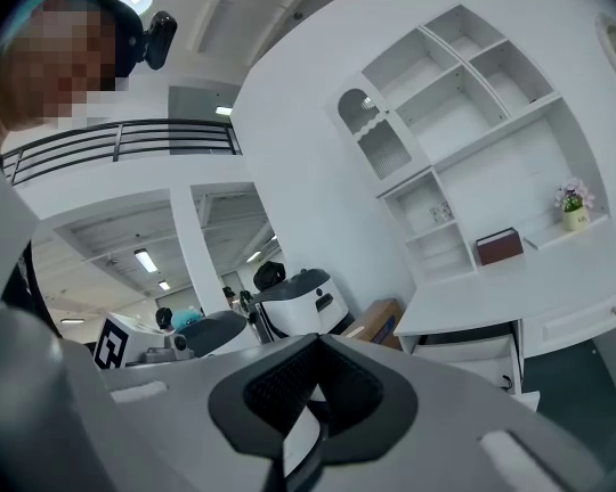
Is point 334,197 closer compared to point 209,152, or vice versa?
point 334,197

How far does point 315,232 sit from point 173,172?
1.62 meters

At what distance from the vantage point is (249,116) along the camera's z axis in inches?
74.05

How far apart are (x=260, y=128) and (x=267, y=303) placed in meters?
1.86

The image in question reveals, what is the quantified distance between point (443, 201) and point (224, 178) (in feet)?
6.87

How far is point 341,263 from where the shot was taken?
52.39 inches

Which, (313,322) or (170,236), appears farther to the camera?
(170,236)

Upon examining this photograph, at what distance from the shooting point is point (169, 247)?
290.2 centimetres

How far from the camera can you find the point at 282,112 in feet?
4.75

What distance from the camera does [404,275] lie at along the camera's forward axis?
976mm

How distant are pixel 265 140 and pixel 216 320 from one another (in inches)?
71.56

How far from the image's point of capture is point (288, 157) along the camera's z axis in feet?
4.98

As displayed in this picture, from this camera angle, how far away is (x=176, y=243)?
2884 mm

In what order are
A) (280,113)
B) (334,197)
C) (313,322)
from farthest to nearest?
(280,113) > (334,197) > (313,322)

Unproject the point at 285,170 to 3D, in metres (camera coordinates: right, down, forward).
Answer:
(-0.219, -0.724, 1.581)

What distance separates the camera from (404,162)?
0.64 m

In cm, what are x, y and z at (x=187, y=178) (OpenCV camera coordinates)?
(-127.9, -72.0, 159.3)

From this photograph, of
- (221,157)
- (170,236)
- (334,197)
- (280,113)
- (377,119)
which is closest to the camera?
(377,119)

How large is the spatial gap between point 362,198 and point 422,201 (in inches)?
15.16

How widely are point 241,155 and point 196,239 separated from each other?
133.5 cm

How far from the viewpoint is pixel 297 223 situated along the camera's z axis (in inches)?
63.73

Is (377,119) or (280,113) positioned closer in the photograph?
(377,119)

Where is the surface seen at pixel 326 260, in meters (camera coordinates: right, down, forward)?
(0.157, 0.120, 1.438)
